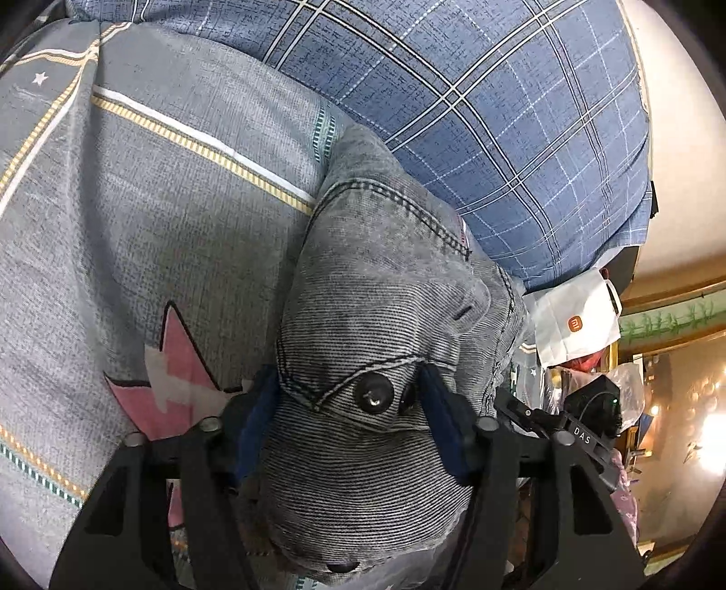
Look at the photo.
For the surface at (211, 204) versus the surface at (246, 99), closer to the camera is the surface at (211, 204).
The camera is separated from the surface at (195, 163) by 10.5 centimeters.
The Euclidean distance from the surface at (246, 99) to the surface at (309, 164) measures 6.5 centimeters.
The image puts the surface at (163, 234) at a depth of 9.2 centimeters.
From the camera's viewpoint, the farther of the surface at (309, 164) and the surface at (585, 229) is the surface at (585, 229).
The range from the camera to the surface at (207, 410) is 9.5 centimeters.
